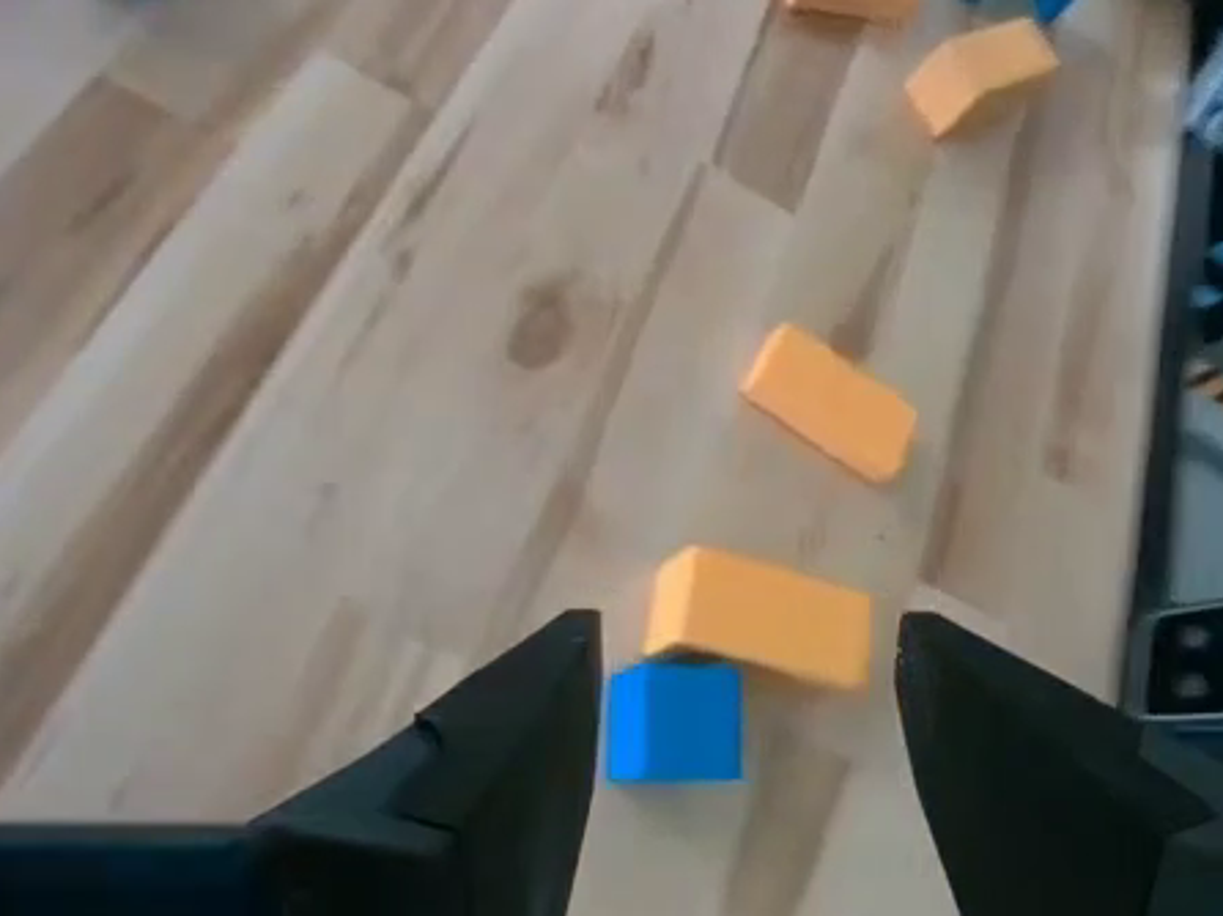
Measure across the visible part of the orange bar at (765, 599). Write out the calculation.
Actual size: about 3.0 cm
Edge pixels: (753, 666), (772, 564)
Size in pixels = sqrt((772 - 753)^2 + (666 - 564)^2) = 104 px
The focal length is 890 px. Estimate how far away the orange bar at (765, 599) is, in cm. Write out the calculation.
Distance from the camera = focal length * actual size / size in pixels = 890 * 3.0 / 104 = 25.7 cm
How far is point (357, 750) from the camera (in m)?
0.233
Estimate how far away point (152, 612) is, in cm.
22.5
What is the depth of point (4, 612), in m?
0.213
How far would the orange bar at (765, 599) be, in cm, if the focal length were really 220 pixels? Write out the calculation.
Distance from the camera = focal length * actual size / size in pixels = 220 * 3.0 / 104 = 6.3 cm
